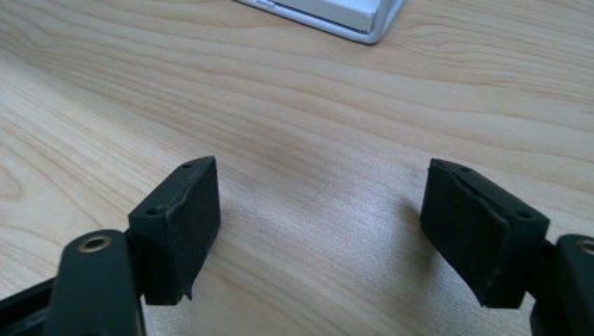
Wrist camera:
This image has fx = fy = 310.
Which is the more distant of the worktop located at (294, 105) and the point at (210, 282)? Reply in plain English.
The worktop located at (294, 105) is the farther one.

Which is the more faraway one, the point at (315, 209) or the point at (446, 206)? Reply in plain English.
I think the point at (315, 209).

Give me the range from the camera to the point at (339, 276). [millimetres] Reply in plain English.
It's about 97 millimeters away.

